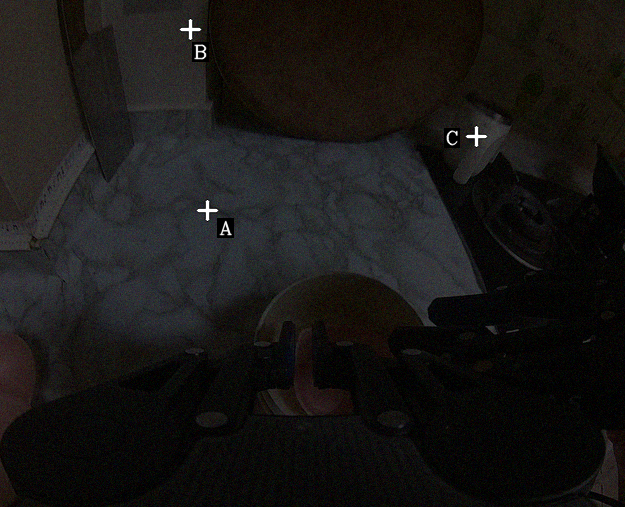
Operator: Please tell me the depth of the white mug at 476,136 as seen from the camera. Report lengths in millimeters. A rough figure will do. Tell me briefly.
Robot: I'd say 390 millimetres.
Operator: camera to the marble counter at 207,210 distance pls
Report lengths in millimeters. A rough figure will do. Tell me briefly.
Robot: Around 339 millimetres.
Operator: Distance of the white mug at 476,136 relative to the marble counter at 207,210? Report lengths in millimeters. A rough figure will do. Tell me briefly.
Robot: About 389 millimetres, straight-line.
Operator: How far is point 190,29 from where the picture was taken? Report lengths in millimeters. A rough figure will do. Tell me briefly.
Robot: That's 287 millimetres.
